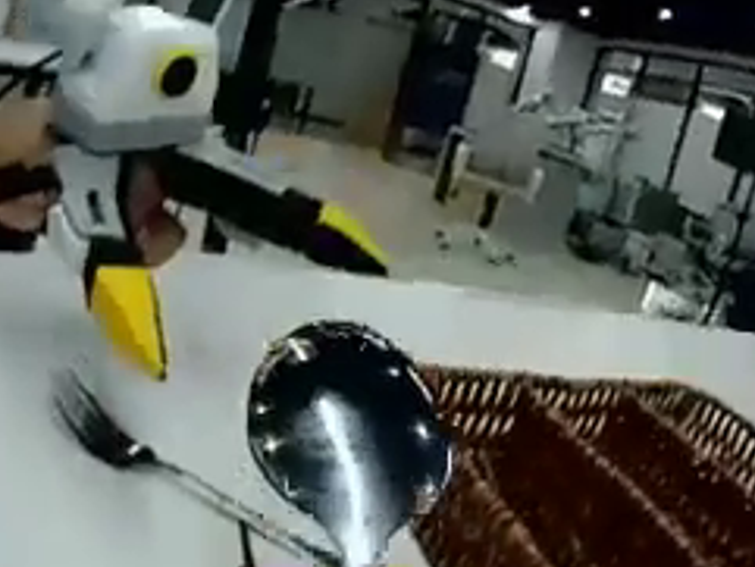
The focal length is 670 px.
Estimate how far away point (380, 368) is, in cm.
14.2
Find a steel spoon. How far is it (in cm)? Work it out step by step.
Location: (346, 424)
Opposite edges: (277, 339), (414, 522)
Apparent size = √((414 - 277)² + (522 - 339)²) = 229 px
Real size ≈ 4.9 cm
Depth = focal length × real size / apparent size = 670 × 4.9 / 229 = 14.3 cm
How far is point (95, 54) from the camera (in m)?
0.29
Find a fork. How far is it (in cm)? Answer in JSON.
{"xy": [173, 471], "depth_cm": 28.8}
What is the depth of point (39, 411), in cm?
30.5
